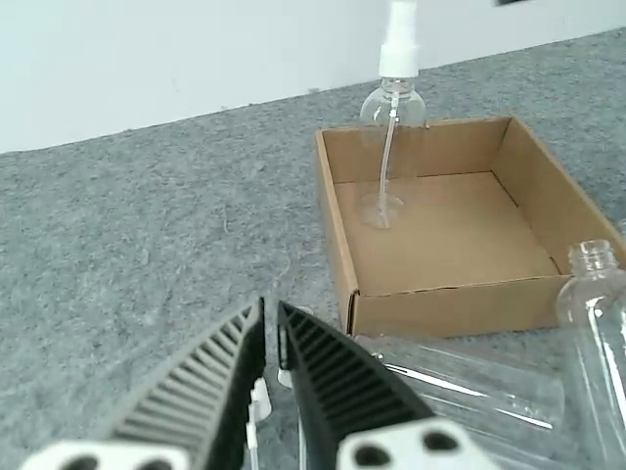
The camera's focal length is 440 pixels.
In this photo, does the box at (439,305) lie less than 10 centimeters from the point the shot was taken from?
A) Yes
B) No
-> B)
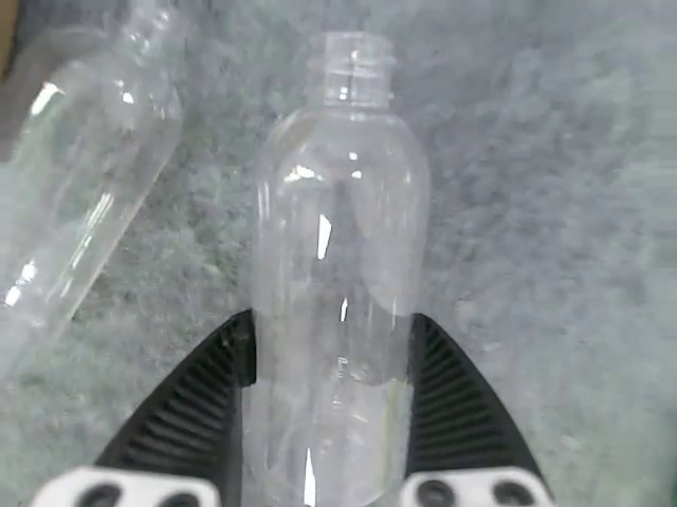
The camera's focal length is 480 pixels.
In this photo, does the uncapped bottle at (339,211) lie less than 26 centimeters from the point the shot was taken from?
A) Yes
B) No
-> A)
